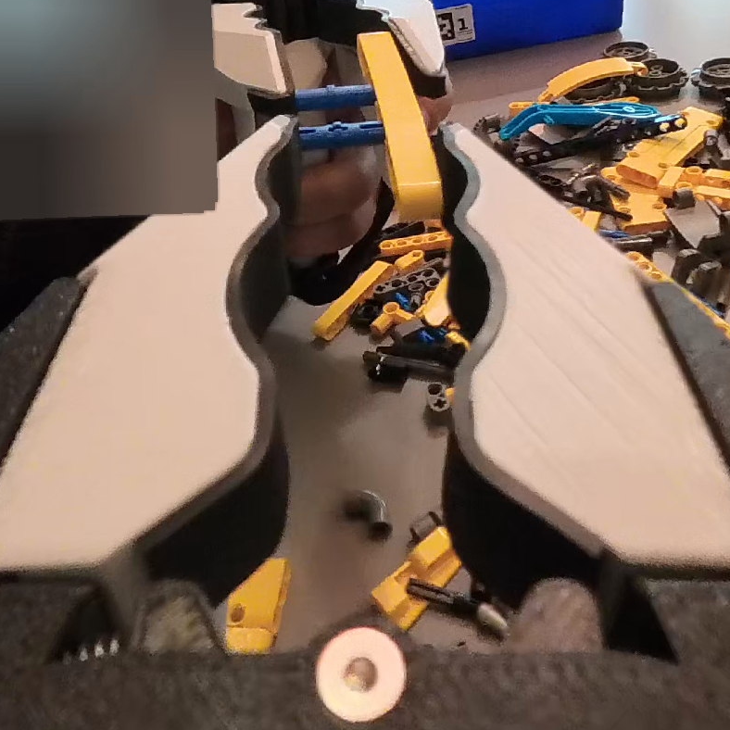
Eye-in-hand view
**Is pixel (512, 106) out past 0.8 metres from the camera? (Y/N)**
N

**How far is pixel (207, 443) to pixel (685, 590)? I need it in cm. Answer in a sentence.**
Pixel (207, 443) and pixel (685, 590) sit about 4.5 centimetres from each other.

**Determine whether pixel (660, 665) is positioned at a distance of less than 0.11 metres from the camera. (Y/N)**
Y

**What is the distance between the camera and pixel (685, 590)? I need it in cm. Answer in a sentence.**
Pixel (685, 590) is at a depth of 6.7 centimetres.

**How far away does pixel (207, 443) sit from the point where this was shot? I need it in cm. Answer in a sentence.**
From where the picture was taken, pixel (207, 443) is about 7.7 centimetres away.

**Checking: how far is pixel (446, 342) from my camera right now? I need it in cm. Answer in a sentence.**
The depth of pixel (446, 342) is 31.9 centimetres.

